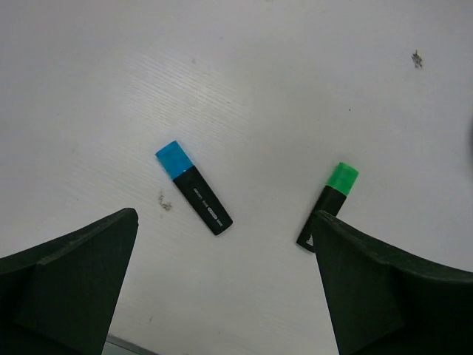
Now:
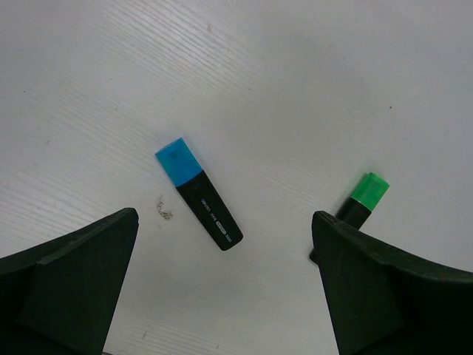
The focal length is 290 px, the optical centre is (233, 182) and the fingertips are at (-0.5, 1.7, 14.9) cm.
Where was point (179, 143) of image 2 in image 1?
[174, 144]
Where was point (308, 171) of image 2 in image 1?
[286, 164]
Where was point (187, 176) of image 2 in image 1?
[180, 170]
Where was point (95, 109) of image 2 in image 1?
[109, 123]
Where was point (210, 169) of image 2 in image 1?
[201, 164]
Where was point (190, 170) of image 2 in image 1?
[183, 165]
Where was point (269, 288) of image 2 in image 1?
[260, 270]
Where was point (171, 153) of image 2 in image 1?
[168, 152]
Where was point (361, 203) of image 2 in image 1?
[336, 189]
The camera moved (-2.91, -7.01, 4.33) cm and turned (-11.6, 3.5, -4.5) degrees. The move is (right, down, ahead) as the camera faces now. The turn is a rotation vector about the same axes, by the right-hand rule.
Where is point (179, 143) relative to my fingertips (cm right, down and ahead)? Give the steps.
In image 1: (174, 144)
Lens distortion: small
Corrected for the turn = (174, 144) rotated by (11.6, -3.5, 4.5) degrees = (158, 75)
Shift in y = 75 - 143 = -68 px
Pixels from centre = 75 - 182 = -107 px
Depth = (focal length * move down - pixels from centre * move ahead) / shift = (290 * (-7.01) - (-107) * 4.33) / (-68) = (-2032.9 - (-463.31)) / (-68) = -1569.59 / (-68) = 23.1 cm
Right of the camera = (x - centre x) * depth / focal length = (179 - 233) * 23.1 / 290 = -4.3 cm
Down from the camera = (y - centre y) * depth / focal length = (143 - 182) * 23.1 / 290 = -3.1 cm
Offset = (right, down, depth) - fingertips = (-4.3, -3.1, 23.1) - (-0.5, 1.7, 14.9) = (-3.8, -4.8, 8.2) cm
Would closing now pinch that exact spot? no
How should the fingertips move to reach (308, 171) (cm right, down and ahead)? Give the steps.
In image 1: (286, 164)
Lens distortion: small
Corrected for the turn = (286, 164) rotated by (11.6, -3.5, 4.5) degrees = (273, 108)
Shift in y = 108 - 171 = -63 px
Pixels from centre = 108 - 182 = -74 px
Depth = (focal length * move down - pixels from centre * move ahead) / shift = (290 * (-7.01) - (-74) * 4.33) / (-63) = (-2032.9 - (-320.42)) / (-63) = -1712.48 / (-63) = 27.2 cm
Right of the camera = (x - centre x) * depth / focal length = (308 - 233) * 27.2 / 290 = 7.0 cm
Down from the camera = (y - centre y) * depth / focal length = (171 - 182) * 27.2 / 290 = -1.0 cm
Offset = (right, down, depth) - fingertips = (7.0, -1.0, 27.2) - (-0.5, 1.7, 14.9) = (7.5, -2.7, 12.3) cm
Would closing now pinch that exact spot? no
